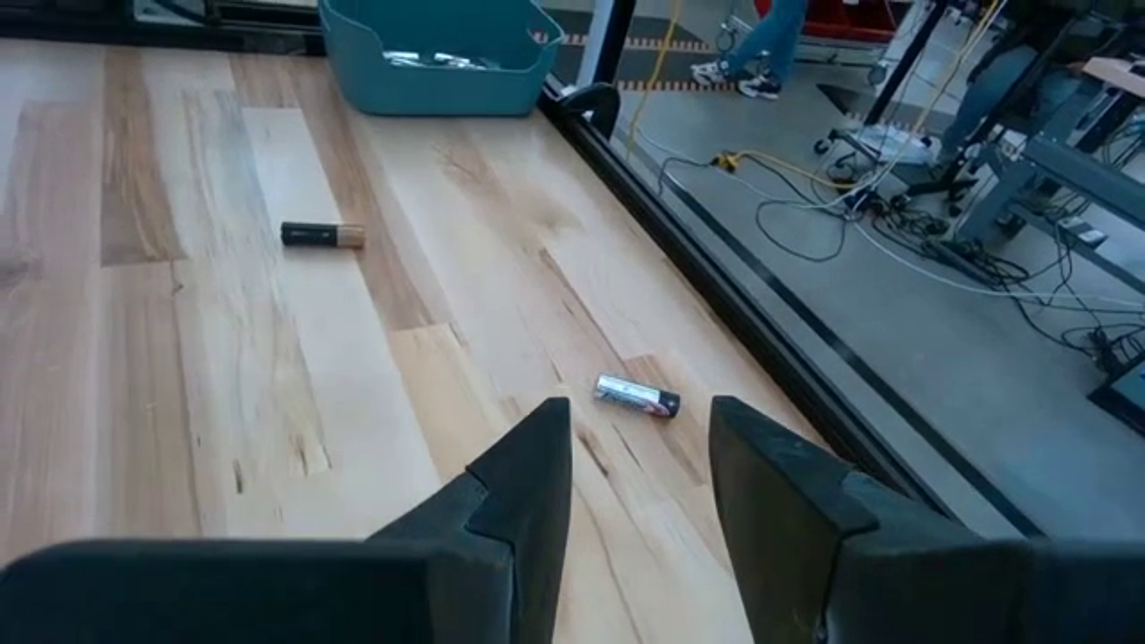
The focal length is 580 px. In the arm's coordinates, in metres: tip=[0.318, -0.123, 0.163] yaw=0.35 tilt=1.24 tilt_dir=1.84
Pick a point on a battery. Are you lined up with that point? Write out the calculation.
Battery: at (621, 392)
Spot straight below the gripper: below the picture
Gap right in the picture ≈ 0.048 m
Gap up in the picture ≈ 0.156 m
Picture right, in the arm's axes = (cos(yaw), sin(yaw)) = (cos(0.35), sin(0.35)) = (0.939, 0.343)
Picture up, in the arm's axes = (-sin(yaw), cos(yaw)) = (-0.343, 0.939)
Move = gap right * picture right + gap up * picture up = 0.048 * (0.939, 0.343) + 0.156 * (-0.343, 0.939) = (-0.008, 0.163) m
New position = tip + move = (0.318, -0.123) + (-0.008, 0.163) = (0.310, 0.040) m
Distance to move = sqrt((-0.008)^2 + 0.163^2) = 0.163 m
Lined up (within 0.02 m)? 0.163 >= 0.02, so no
